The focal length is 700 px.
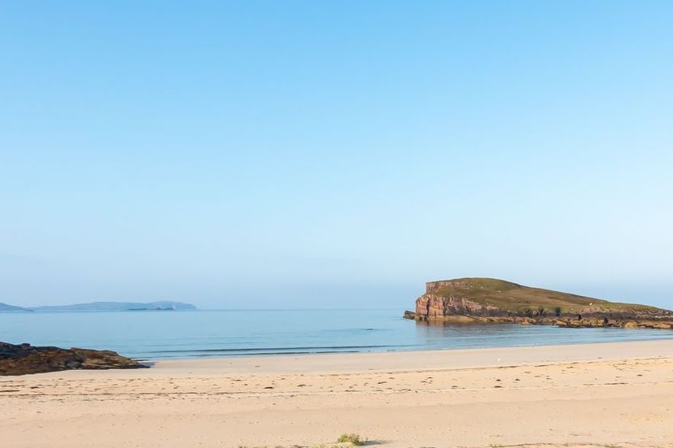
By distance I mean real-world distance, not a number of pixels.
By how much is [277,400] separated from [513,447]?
39.6 ft

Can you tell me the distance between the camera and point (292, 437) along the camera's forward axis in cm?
1915

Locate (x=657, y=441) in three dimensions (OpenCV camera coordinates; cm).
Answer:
(818, 557, 1613)

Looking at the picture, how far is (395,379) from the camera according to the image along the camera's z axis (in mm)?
32280

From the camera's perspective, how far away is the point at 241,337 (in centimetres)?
6603

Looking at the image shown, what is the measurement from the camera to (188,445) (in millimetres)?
18691

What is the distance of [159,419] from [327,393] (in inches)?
270

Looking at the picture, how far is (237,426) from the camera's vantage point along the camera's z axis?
21.3m

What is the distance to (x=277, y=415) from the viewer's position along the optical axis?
75.1 feet

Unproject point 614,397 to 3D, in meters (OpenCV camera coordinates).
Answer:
(10.20, 6.44, 23.76)

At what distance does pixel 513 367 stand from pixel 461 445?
19.8 meters

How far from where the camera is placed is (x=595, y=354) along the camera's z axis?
43.0 meters

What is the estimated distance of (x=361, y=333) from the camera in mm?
67383

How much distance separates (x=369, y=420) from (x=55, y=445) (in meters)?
8.12

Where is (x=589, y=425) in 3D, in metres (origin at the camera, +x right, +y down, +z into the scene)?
(7.38, 5.92, 18.91)

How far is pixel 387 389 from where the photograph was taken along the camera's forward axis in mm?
28242

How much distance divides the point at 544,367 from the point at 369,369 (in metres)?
9.29
